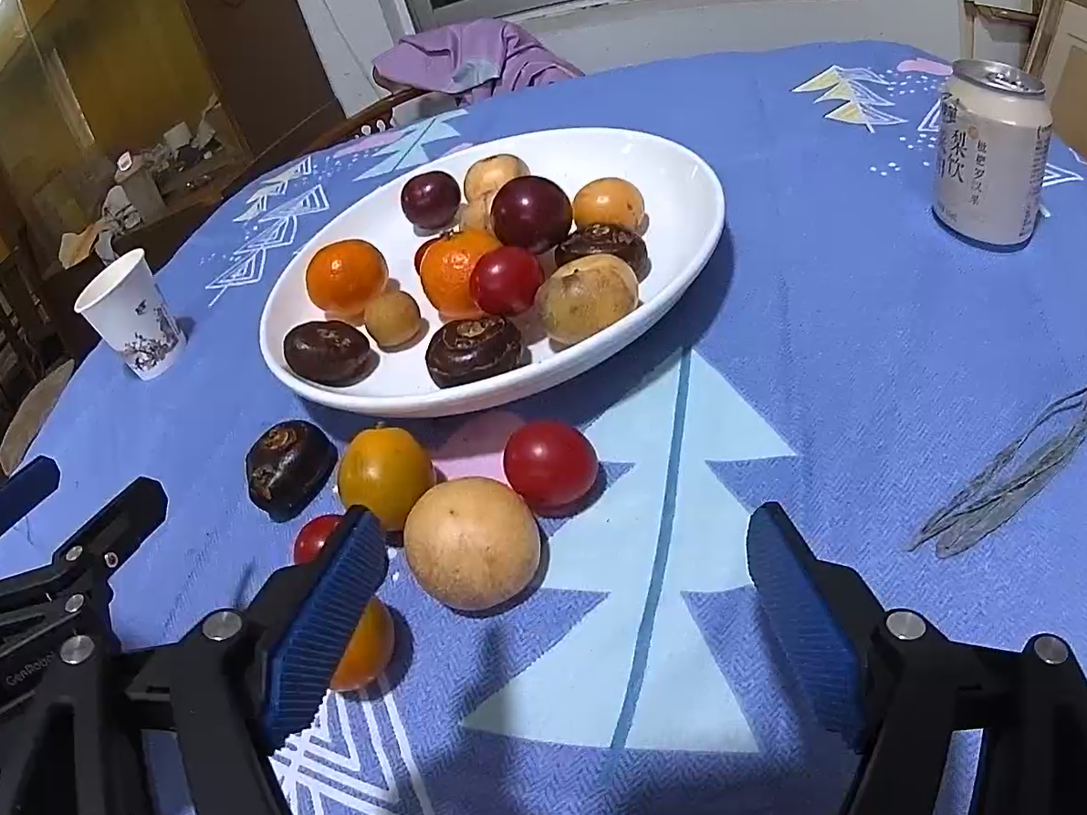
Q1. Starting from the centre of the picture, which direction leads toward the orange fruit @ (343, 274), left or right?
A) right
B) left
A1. B

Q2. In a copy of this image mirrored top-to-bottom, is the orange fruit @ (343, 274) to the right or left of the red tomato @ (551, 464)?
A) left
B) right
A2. A

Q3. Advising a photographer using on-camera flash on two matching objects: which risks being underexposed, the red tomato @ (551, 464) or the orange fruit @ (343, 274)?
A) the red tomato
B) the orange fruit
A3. B

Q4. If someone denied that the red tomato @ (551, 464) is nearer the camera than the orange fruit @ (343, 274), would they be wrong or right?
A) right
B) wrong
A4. B

